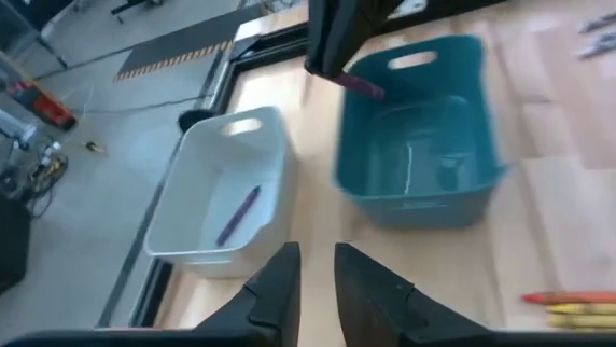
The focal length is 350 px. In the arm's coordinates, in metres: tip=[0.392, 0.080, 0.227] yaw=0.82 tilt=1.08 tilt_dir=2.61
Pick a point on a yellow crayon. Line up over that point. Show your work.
Yellow crayon: pixel (602, 308)
Spot straight below the gripper: below the image
Error right in the image ≈ 0.147 m
Error up in the image ≈ 0.044 m
Image right, in the arm's axes = (cos(yaw), sin(yaw)) = (cos(0.82), sin(0.82)) = (0.682, 0.731)
Image up, in the arm's axes = (-sin(yaw), cos(yaw)) = (-0.731, 0.682)
Move = error right · image right + error up · image up = 0.147 · (0.682, 0.731) + 0.044 · (-0.731, 0.682) = (0.068, 0.137) m
New position = tip + move = (0.392, 0.080) + (0.068, 0.137) = (0.460, 0.217) m
Distance to move = √(0.068² + 0.137²) = 0.153 m
Lined up before the move (within 0.02 m)? 0.153 ≥ 0.02, so no
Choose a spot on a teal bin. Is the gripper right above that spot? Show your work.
Teal bin: pixel (420, 171)
Spot straight below the gripper: below the image
Error right in the image ≈ 0.057 m
Error up in the image ≈ 0.210 m
Image right, in the arm's axes = (cos(yaw), sin(yaw)) = (cos(0.82), sin(0.82)) = (0.682, 0.731)
Image up, in the arm's axes = (-sin(yaw), cos(yaw)) = (-0.731, 0.682)
Move = error right · image right + error up · image up = 0.057 · (0.682, 0.731) + 0.210 · (-0.731, 0.682) = (-0.115, 0.185) m
New position = tip + move = (0.392, 0.080) + (-0.115, 0.185) = (0.277, 0.265) m
Distance to move = √((-0.115)² + 0.185²) = 0.218 m
Lined up (within 0.02 m)? 0.218 ≥ 0.02, so no
